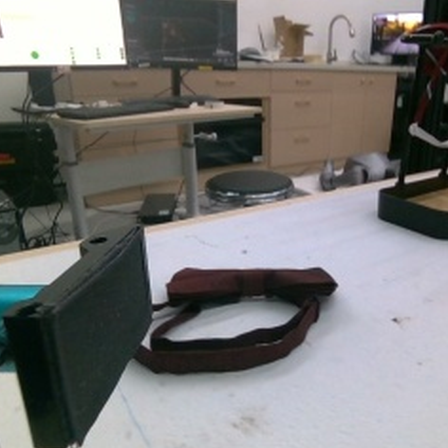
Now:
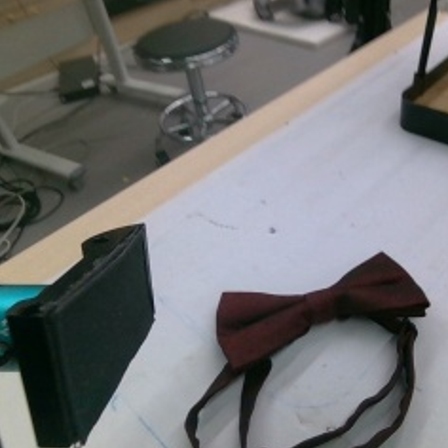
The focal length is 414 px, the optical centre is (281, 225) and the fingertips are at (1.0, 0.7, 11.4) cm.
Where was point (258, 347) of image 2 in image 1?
[193, 288]
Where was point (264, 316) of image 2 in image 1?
[205, 275]
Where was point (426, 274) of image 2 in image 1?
[352, 289]
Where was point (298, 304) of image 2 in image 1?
[234, 271]
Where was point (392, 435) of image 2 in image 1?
[272, 362]
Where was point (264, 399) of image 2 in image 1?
[185, 328]
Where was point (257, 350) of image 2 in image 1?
[191, 288]
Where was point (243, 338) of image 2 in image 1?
[184, 284]
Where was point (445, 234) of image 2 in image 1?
[380, 272]
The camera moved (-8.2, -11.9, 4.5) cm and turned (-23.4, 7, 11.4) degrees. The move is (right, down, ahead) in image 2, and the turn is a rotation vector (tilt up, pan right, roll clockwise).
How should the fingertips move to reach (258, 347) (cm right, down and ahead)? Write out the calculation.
Same point in image 1: (193, 288)
Lens distortion: small
With the camera's turn undone = (193, 288) rotated by (23.4, -7, -11.4) degrees = (134, 139)
Parallax in y = 139 - 347 = -208 px
Pixels from centre = 139 - 225 = -86 px
Depth = (focal length × move down - pixels from centre × move ahead) / parallax = (414 × (-11.9) - (-86) × 4.5) / (-208) = (-4926.6 - (-387)) / (-208) = -4539.6 / (-208) = 21.8 cm
Right of the camera = (x - centre x) × depth / focal length = (258 - 281) × 21.8 / 414 = -1.2 cm
Down from the camera = (y - centre y) × depth / focal length = (347 - 225) × 21.8 / 414 = 6.4 cm
From the fingertips = (right, down, depth) - fingertips = (-1.2, 6.4, 21.8) - (1.0, 0.7, 11.4) = (-2.2, 5.7, 10.4) cm
Would closing now pinch that exact spot? no
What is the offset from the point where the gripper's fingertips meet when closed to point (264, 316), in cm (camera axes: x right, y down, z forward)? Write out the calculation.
Same point in image 1: (205, 275)
Lens distortion: small
With the camera's turn undone = (205, 275) rotated by (23.4, -7, -11.4) degrees = (143, 123)
Parallax in y = 123 - 316 = -193 px
Pixels from centre = 123 - 225 = -102 px
Depth = (focal length × move down - pixels from centre × move ahead) / parallax = (414 × (-11.9) - (-102) × 4.5) / (-193) = (-4926.6 - (-459)) / (-193) = -4467.6 / (-193) = 23.1 cm
Right of the camera = (x - centre x) × depth / focal length = (264 - 281) × 23.1 / 414 = -0.9 cm
Down from the camera = (y - centre y) × depth / focal length = (316 - 225) × 23.1 / 414 = 5.1 cm
From the fingertips = (right, down, depth) - fingertips = (-0.9, 5.1, 23.1) - (1.0, 0.7, 11.4) = (-1.9, 4.4, 11.7) cm
Would closing now pinch that exact spot? no
